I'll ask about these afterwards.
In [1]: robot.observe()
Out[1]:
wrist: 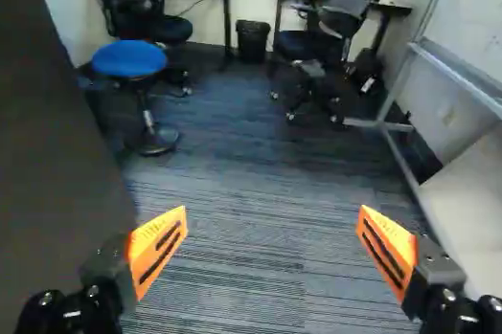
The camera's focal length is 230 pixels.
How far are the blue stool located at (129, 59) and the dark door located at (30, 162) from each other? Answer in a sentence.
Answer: Between the blue stool located at (129, 59) and the dark door located at (30, 162), the distance is 30.7 in.
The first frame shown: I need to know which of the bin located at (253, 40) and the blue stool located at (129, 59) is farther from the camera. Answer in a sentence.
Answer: Seen from the camera, of the bin located at (253, 40) and the blue stool located at (129, 59) the further one is the bin.
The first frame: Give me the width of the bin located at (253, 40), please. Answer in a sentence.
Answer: The real-world width of the bin located at (253, 40) is close to 12.2 in.
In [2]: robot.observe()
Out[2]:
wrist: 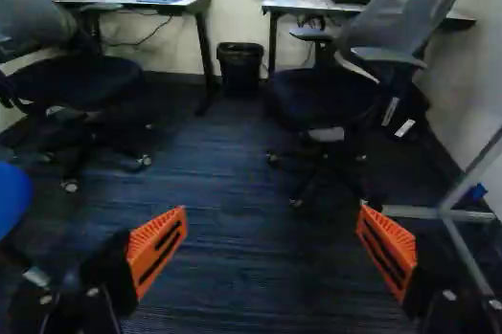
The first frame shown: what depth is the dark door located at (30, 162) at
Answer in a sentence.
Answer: The z-distance from the camera to the dark door located at (30, 162) is 18.4 in.
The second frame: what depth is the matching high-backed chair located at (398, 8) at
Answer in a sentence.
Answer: The matching high-backed chair located at (398, 8) is at a depth of 33.3 in.
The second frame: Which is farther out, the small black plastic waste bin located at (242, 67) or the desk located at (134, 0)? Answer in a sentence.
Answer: From the camera's viewpoint, the farther of the small black plastic waste bin located at (242, 67) and the desk located at (134, 0) is the small black plastic waste bin.
